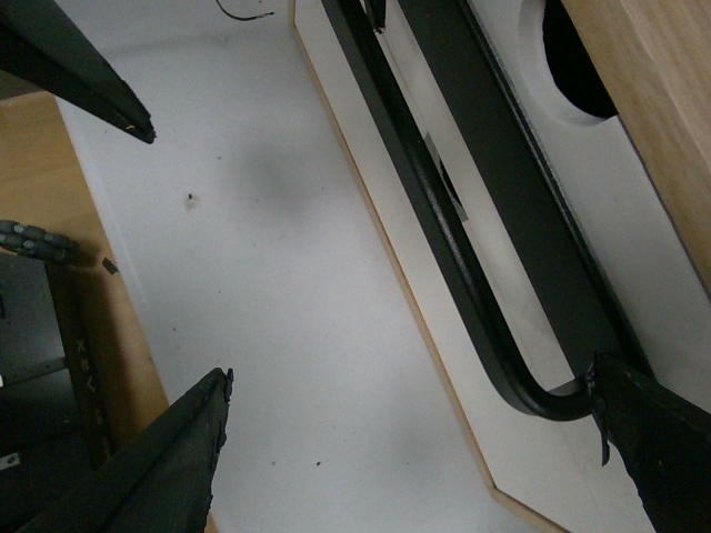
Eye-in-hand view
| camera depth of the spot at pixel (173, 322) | 10.3 inches |
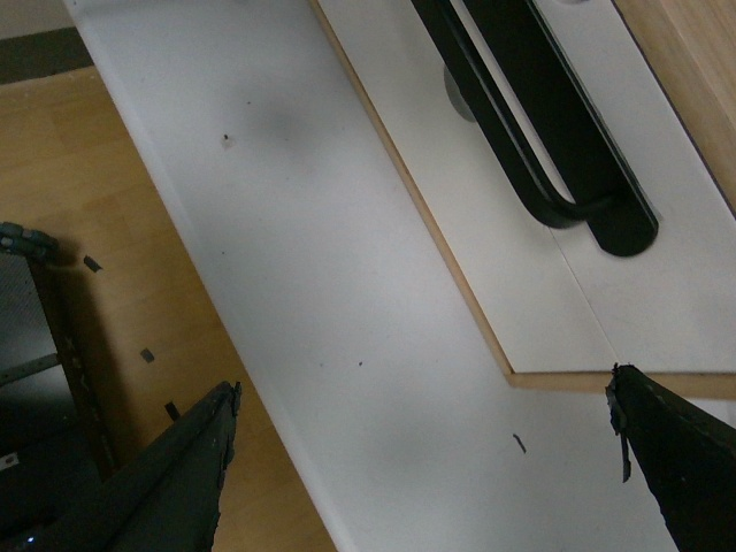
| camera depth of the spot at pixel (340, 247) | 12.7 inches |
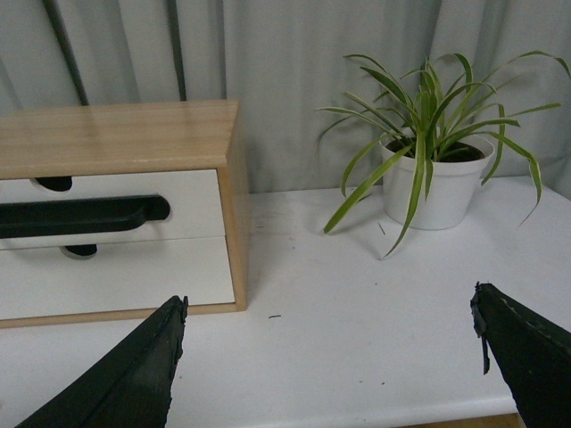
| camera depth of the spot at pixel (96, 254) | 15.4 inches |
